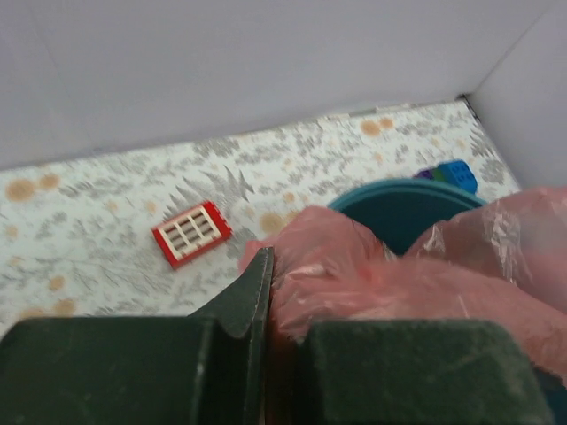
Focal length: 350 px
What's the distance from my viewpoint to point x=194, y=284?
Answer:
roughly 50.8 centimetres
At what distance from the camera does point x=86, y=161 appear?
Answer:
roughly 56.1 centimetres
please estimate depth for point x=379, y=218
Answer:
roughly 34.4 centimetres
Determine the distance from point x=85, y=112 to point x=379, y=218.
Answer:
roughly 43.3 centimetres
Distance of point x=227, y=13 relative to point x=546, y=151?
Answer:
roughly 63.8 centimetres
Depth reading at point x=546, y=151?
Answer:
roughly 66.1 centimetres
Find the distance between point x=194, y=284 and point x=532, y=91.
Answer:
roughly 71.7 centimetres
